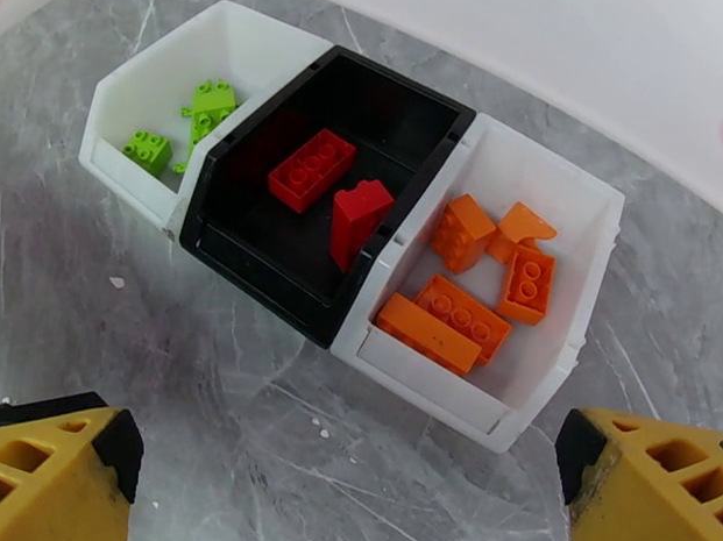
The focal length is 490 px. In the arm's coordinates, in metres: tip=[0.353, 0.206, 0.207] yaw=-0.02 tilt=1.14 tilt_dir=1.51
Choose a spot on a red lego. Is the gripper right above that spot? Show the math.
Red lego: pixel (309, 172)
Going straight down, the gripper lands at: (322, 495)
Error right in the image ~ -0.015 m
Error up in the image ~ 0.220 m
Image right, in the arm's axes = (cos(yaw), sin(yaw)) = (cos(-0.02), sin(-0.02)) = (1.000, -0.020)
Image up, in the arm's axes = (-sin(yaw), cos(yaw)) = (0.020, 1.000)
Move = error right * image right + error up * image up = -0.015 * (1.000, -0.020) + 0.220 * (0.020, 1.000) = (-0.011, 0.220) m
Goal = tip + move = (0.353, 0.206) + (-0.011, 0.220) = (0.342, 0.426) m
Length of the move = sqrt((-0.011)**2 + 0.220**2) = 0.220 m
Lined up (within 0.02 m)? 0.220 >= 0.02, so no
